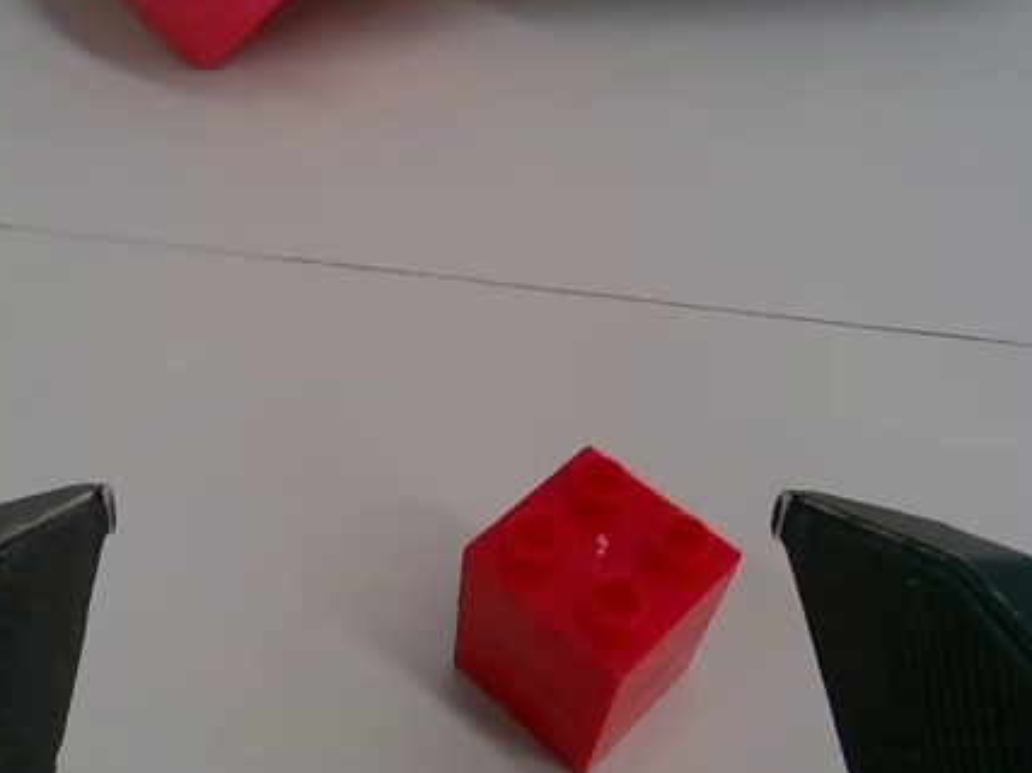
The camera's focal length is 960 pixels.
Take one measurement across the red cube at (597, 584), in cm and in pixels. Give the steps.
True span ≈ 4.4 cm
Endpoints: (493, 699), (672, 502)
Span in the image = √((672 − 493)² + (699 − 502)²) = 266 px
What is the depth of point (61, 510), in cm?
8.9
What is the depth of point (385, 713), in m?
0.16
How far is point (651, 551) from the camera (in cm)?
14.0
